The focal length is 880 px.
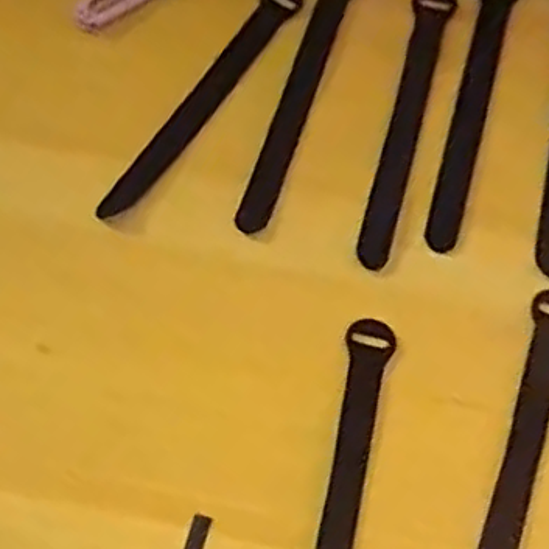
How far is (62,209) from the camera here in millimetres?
507

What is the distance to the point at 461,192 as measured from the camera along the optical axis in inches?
20.72

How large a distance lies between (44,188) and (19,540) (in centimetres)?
20.3

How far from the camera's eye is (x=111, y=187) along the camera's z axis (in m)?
0.517

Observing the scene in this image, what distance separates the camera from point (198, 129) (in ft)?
1.773

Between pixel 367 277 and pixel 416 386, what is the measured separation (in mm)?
67

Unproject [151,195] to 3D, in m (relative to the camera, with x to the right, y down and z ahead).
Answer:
(-0.073, -0.046, 0.519)

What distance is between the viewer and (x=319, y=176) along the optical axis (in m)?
0.524

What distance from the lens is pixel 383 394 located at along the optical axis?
468 millimetres

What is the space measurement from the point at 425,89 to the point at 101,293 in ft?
0.757

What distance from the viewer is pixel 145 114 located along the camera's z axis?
0.536 metres

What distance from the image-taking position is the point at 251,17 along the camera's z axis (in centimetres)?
57.2

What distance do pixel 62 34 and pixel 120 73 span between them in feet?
0.147

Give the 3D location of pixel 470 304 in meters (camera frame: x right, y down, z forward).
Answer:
(0.106, 0.018, 0.496)

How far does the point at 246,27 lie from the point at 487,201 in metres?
0.184

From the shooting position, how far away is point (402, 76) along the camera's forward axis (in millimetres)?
558

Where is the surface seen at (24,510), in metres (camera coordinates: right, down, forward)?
(-0.131, 0.123, 0.438)

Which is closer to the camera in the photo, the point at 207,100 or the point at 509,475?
the point at 509,475

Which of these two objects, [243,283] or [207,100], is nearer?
[243,283]

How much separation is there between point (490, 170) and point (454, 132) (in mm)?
32
